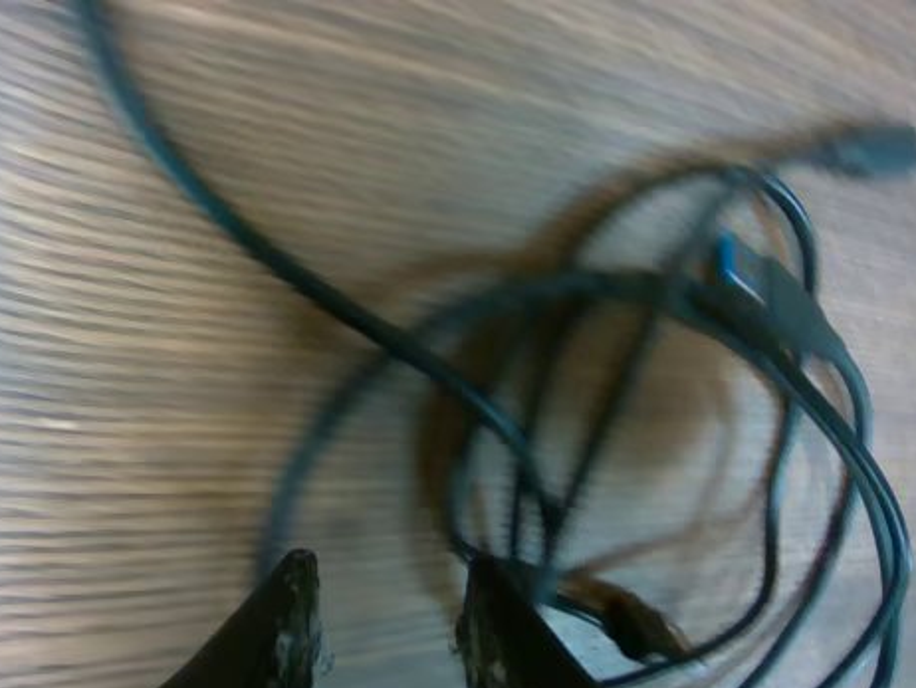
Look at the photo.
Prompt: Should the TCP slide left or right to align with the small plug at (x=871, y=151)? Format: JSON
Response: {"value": "right"}

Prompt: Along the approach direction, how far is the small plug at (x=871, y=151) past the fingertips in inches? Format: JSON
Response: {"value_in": 3.5}

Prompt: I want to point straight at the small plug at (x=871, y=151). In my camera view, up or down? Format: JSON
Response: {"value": "up"}

